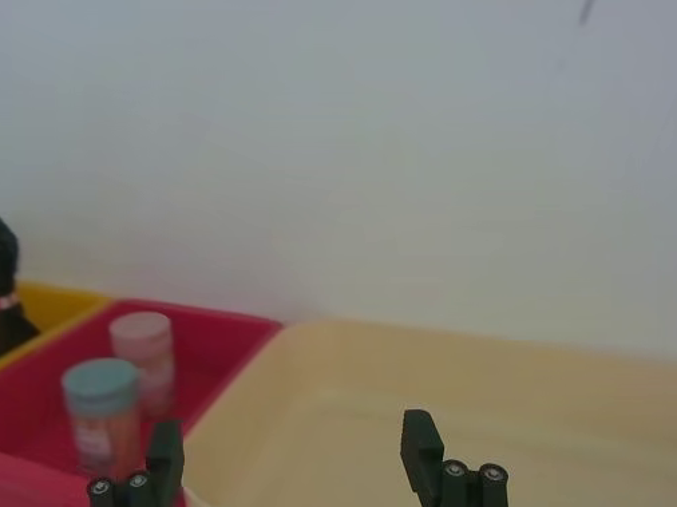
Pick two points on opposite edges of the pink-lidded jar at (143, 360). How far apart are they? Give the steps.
True size ≈ 8.7 cm
Opposite edges: (139, 312), (148, 414)
Size in the image = √((148 − 139)² + (414 − 312)²) = 102 px
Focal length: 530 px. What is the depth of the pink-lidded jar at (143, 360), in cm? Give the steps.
Depth = focal length × true size / size in the image = 530 × 8.7 / 102 = 45.2 cm
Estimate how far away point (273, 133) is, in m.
0.422
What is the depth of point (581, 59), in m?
0.333
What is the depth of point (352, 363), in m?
0.461
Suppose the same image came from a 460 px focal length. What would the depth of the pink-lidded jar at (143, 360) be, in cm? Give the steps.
Depth = focal length × true size / size in the image = 460 × 8.7 / 102 = 39.2 cm
